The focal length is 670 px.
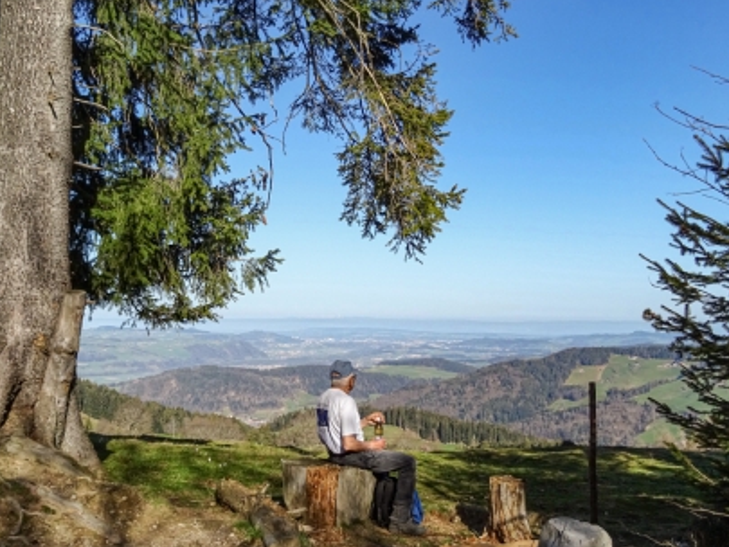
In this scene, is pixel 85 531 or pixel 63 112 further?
pixel 63 112

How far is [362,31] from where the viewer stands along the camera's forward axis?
8.62 meters

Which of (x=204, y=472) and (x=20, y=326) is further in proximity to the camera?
(x=204, y=472)

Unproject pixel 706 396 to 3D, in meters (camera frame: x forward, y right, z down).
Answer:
(5.70, 2.81, 1.01)

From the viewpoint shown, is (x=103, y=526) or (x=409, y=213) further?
(x=409, y=213)

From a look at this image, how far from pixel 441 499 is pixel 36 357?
17.8ft

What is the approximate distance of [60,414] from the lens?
6666 mm

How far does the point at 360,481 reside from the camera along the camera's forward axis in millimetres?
6900

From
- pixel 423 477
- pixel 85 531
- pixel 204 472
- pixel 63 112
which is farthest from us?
pixel 423 477

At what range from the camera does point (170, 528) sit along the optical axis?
20.0ft

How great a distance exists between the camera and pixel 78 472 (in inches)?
245

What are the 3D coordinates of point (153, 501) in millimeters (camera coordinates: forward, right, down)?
(6549, -2077, 2237)

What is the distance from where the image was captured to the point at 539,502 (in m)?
9.02

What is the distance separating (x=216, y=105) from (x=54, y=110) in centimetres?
222

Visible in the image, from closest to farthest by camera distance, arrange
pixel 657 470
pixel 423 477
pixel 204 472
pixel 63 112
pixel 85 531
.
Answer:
pixel 85 531, pixel 63 112, pixel 204 472, pixel 423 477, pixel 657 470

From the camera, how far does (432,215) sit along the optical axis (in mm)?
8212

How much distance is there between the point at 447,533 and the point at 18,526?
167 inches

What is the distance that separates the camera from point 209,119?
8.44 meters

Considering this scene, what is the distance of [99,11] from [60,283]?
370 cm

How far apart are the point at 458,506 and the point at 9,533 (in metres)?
4.91

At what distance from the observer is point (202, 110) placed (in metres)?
8.33

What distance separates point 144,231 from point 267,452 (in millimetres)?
4816

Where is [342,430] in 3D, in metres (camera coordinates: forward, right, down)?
(7.11, -0.24, 1.66)
